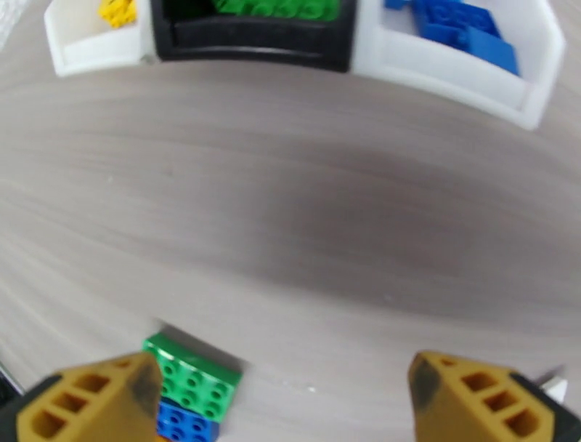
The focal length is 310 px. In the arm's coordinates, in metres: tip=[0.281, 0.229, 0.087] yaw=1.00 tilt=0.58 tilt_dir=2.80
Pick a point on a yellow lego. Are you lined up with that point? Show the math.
Yellow lego: pixel (120, 12)
Where the gripper would land: (313, 321)
Error right in the image ≈ -0.155 m
Error up in the image ≈ 0.238 m
Image right, in the arm's axes = (cos(yaw), sin(yaw)) = (cos(1.00), sin(1.00)) = (0.540, 0.841)
Image up, in the arm's axes = (-sin(yaw), cos(yaw)) = (-0.841, 0.540)
Move = error right × image right + error up × image up = -0.155 × (0.540, 0.841) + 0.238 × (-0.841, 0.540) = (-0.284, -0.002) m
New position = tip + move = (0.281, 0.229) + (-0.284, -0.002) = (-0.003, 0.227) m
Length of the move = √((-0.284)² + (-0.002)²) = 0.284 m
Lined up (within 0.02 m)? 0.284 ≥ 0.02, so no
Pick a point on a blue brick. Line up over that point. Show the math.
Blue brick: pixel (180, 424)
Where the gripper would land: (313, 321)
Error right in the image ≈ -0.080 m
Error up in the image ≈ -0.072 m
Image right, in the arm's axes = (cos(yaw), sin(yaw)) = (cos(1.00), sin(1.00)) = (0.540, 0.841)
Image up, in the arm's axes = (-sin(yaw), cos(yaw)) = (-0.841, 0.540)
Move = error right × image right + error up × image up = -0.080 × (0.540, 0.841) + (-0.072) × (-0.841, 0.540) = (0.017, -0.106) m
New position = tip + move = (0.281, 0.229) + (0.017, -0.106) = (0.298, 0.123) m
Length of the move = √(0.017² + (-0.106)²) = 0.107 m
Lined up before moving (within 0.02 m)? 0.107 ≥ 0.02, so no
